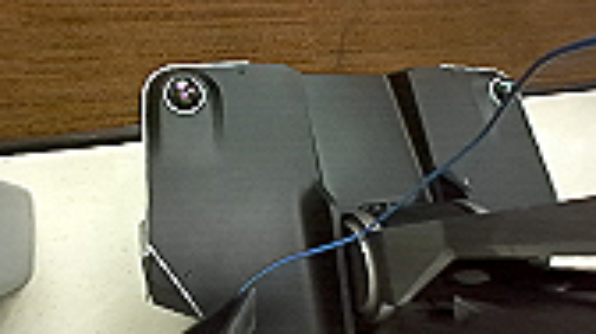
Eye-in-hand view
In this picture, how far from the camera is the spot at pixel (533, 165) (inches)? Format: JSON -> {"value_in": 22.2}
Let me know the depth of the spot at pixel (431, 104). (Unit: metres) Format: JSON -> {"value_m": 0.541}
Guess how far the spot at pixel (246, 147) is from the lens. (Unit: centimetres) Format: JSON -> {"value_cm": 43.9}
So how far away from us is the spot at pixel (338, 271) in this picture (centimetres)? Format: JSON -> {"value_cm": 38.0}
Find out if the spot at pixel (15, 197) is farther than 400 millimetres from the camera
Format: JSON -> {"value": true}
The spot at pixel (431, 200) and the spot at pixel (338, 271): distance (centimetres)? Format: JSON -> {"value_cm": 21.6}
